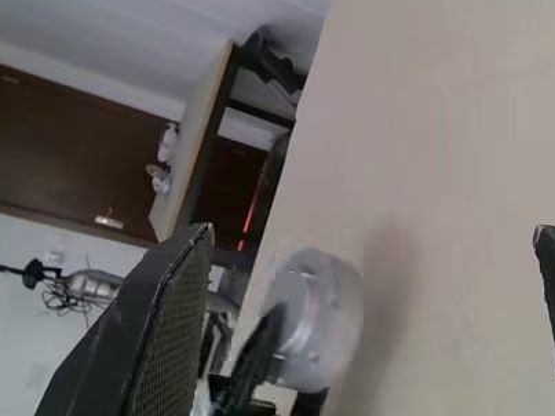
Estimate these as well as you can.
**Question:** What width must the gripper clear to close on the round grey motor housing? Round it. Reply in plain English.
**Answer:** The round grey motor housing: about 0.05 metres.

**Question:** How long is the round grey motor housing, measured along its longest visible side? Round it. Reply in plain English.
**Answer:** Approximately 0.09 metres.

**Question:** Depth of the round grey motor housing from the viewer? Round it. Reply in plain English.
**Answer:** 0.34 metres from the camera.

